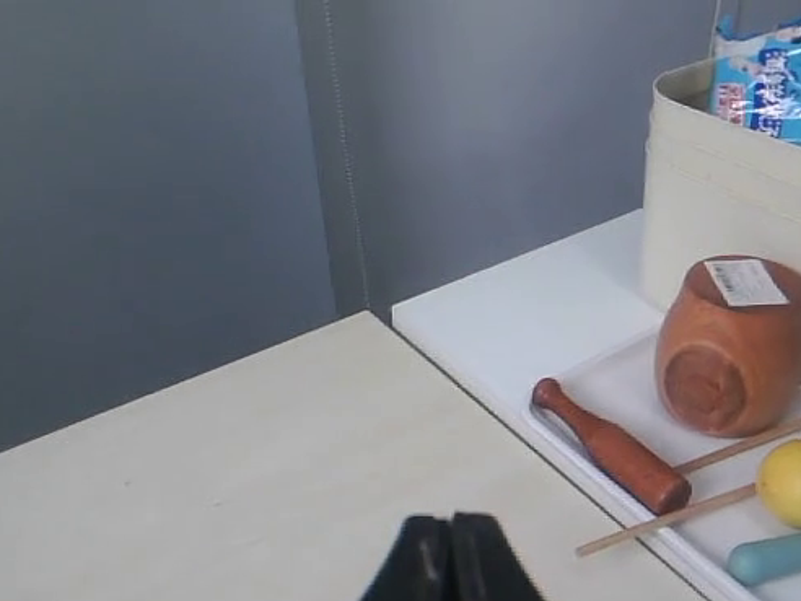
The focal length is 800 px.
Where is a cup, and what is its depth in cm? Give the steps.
Pixel: (731, 354)
Edges: (720, 435), (746, 256)
Apparent size = sqrt((746 - 720)**2 + (435 - 256)**2) = 181 px
Actual size ~ 13.1 cm
Depth = focal length * actual size / apparent size = 800 * 13.1 / 181 = 57.9 cm
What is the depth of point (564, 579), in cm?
51.1
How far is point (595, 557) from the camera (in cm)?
52.3
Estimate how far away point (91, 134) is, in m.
0.822
